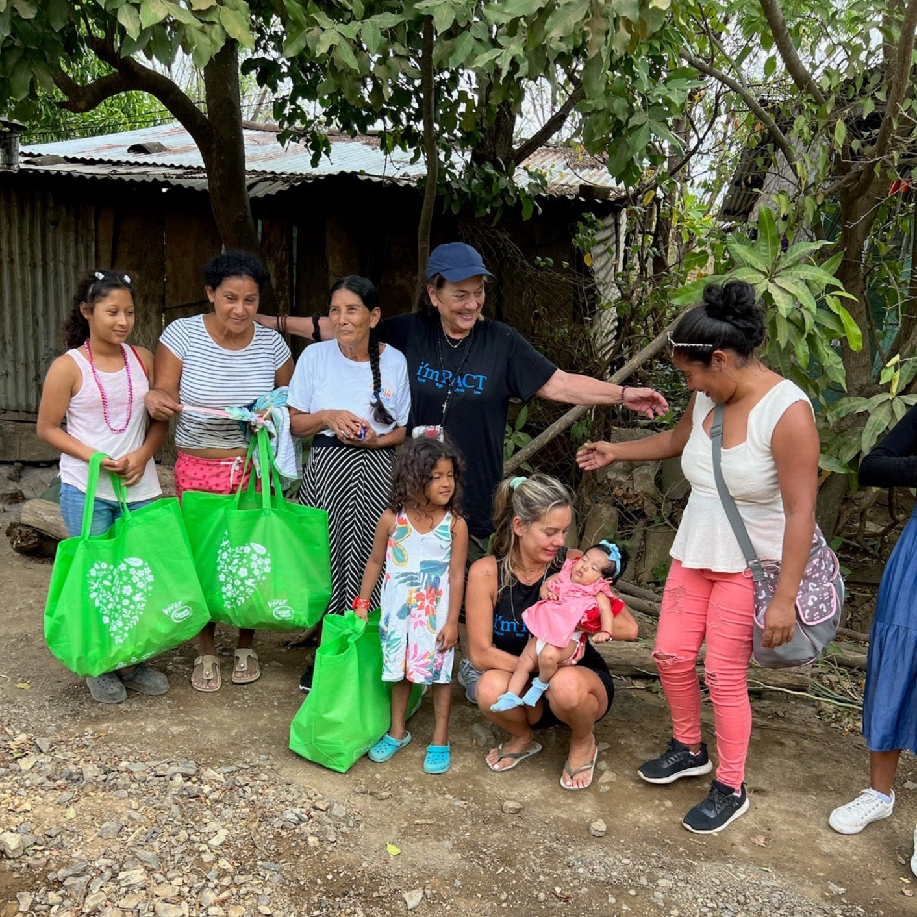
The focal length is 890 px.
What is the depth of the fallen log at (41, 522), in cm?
550.8
